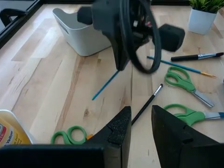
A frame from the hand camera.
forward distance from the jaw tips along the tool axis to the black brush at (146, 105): 0.162 m
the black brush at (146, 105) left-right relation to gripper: Right
